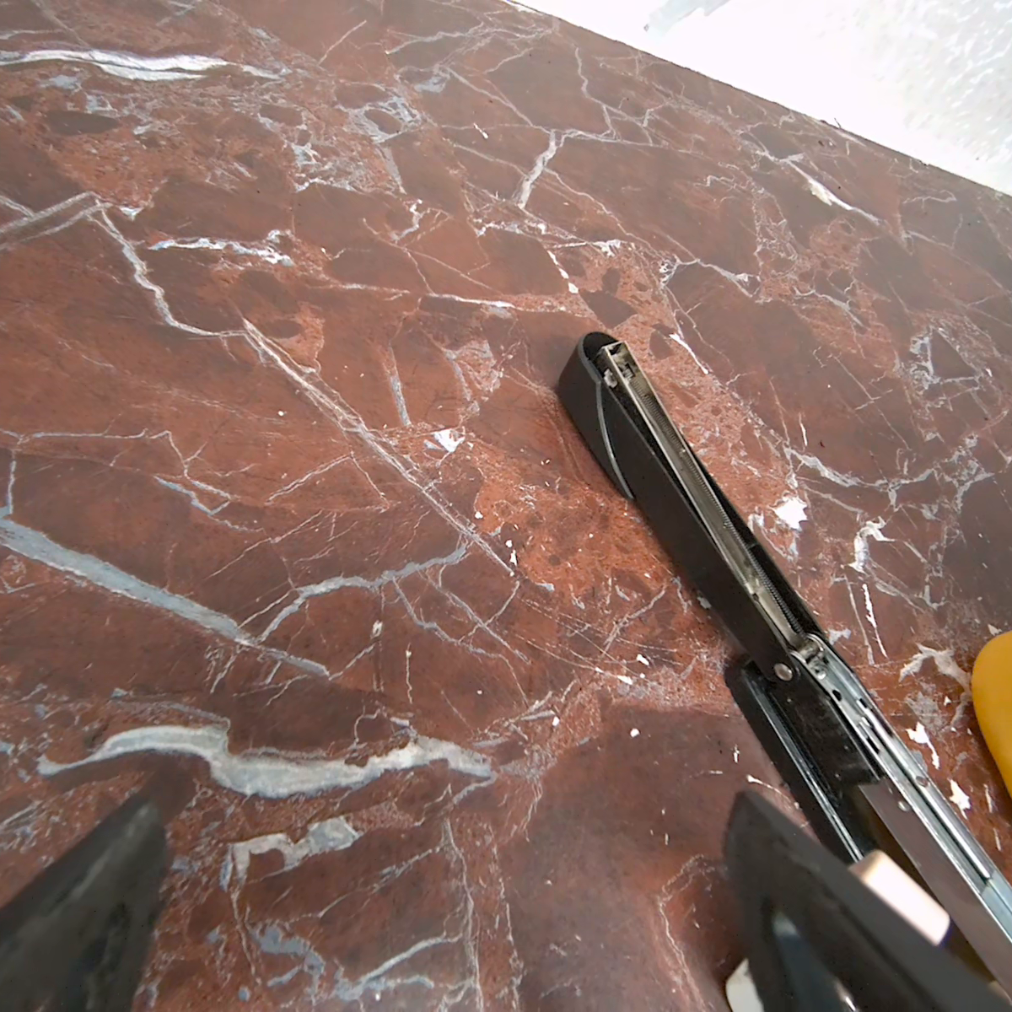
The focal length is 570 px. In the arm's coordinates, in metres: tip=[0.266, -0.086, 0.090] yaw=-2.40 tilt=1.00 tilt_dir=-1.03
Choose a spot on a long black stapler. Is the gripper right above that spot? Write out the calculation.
Long black stapler: at (690, 501)
Going straight down, the gripper lands at: (351, 836)
Error right in the image ≈ 0.121 m
Error up in the image ≈ 0.105 m
Image right, in the arm's axes = (cos(yaw), sin(yaw)) = (cos(-2.40), sin(-2.40)) = (-0.737, -0.675)
Image up, in the arm's axes = (-sin(yaw), cos(yaw)) = (0.675, -0.737)
Move = error right × image right + error up × image up = 0.121 × (-0.737, -0.675) + 0.105 × (0.675, -0.737) = (-0.018, -0.159) m
Goal = tip + move = (0.266, -0.086) + (-0.018, -0.159) = (0.248, -0.245) m
Distance to move = √((-0.018)² + (-0.159)²) = 0.160 m
Lined up (within 0.02 m)? 0.160 ≥ 0.02, so no
